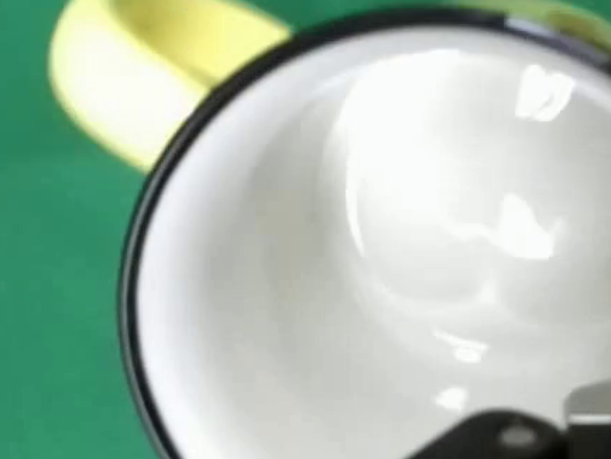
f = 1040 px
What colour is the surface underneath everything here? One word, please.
Green

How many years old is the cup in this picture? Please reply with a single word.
Unknown

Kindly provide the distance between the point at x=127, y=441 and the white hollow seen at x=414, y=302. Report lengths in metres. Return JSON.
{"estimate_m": 0.099}

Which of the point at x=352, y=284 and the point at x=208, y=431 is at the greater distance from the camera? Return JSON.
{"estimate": "point at x=352, y=284"}

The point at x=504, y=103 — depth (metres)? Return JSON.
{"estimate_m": 0.195}

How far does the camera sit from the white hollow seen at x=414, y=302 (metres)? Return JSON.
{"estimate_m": 0.205}

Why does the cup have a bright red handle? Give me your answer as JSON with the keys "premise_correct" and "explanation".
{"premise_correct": false, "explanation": "The handle isn't red; it is yellow."}

